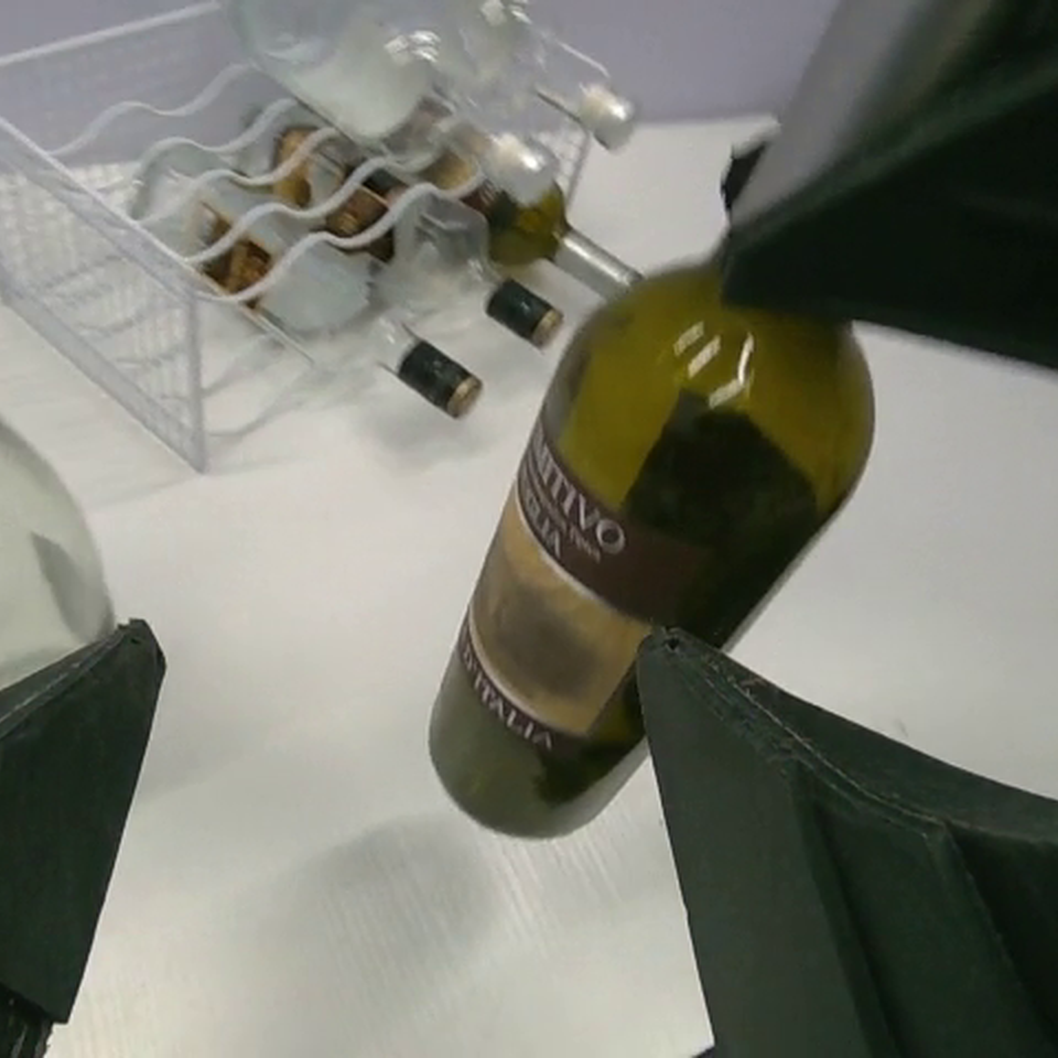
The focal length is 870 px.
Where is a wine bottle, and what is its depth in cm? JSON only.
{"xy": [704, 430], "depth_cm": 18.2}
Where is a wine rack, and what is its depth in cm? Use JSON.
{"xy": [67, 126], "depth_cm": 56.2}
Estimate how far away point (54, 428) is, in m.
0.520
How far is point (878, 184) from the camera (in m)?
0.145
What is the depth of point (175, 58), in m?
0.574
